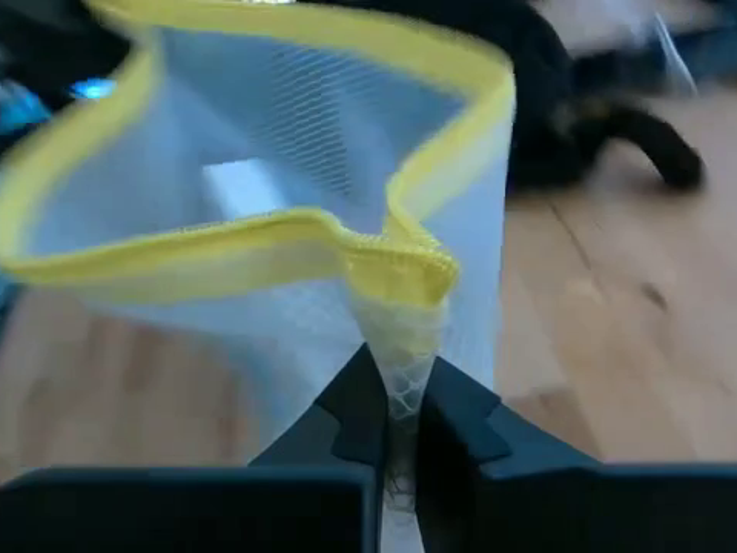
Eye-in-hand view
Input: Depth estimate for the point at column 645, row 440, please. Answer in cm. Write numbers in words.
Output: twenty-six centimetres
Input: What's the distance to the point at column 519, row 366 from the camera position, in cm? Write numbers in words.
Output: thirty centimetres
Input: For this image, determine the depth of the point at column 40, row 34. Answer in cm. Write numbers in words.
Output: twenty-three centimetres
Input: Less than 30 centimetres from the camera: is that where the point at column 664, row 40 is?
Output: no
